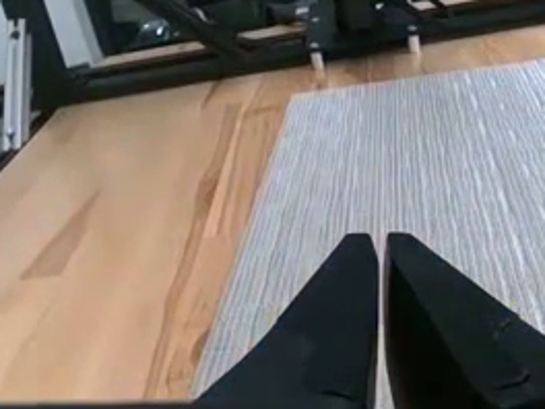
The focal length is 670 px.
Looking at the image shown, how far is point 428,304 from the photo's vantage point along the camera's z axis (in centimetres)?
7.7

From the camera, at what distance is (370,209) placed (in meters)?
0.449

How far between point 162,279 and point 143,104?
35.7 cm

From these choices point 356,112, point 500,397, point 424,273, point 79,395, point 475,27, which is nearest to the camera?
point 500,397

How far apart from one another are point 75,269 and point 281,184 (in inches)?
6.23

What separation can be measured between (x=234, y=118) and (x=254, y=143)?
0.074 meters

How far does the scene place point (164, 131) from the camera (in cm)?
65.7

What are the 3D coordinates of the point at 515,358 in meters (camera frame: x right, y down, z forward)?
(0.023, 0.015, 0.064)

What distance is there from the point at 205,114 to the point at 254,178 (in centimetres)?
17.1

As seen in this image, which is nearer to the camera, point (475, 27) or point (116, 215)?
point (116, 215)

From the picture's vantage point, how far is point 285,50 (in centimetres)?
74.4

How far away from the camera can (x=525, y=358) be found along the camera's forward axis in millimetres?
64

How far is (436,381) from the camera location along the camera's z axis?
71 mm

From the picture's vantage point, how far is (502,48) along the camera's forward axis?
661mm

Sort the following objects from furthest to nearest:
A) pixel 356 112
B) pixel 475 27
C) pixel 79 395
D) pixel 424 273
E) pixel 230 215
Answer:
pixel 475 27 > pixel 356 112 > pixel 230 215 > pixel 79 395 > pixel 424 273

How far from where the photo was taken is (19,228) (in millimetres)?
542

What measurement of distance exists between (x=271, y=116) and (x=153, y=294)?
0.259 meters

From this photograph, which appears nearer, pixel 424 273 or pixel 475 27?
pixel 424 273

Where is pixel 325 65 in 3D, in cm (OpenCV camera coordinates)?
(6.0, -15.6, 73.1)

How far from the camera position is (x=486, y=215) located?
41.5cm

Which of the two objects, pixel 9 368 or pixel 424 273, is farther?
pixel 9 368

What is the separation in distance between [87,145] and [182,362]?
36.0cm

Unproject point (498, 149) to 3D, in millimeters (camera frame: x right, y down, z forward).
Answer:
(168, -41, 485)
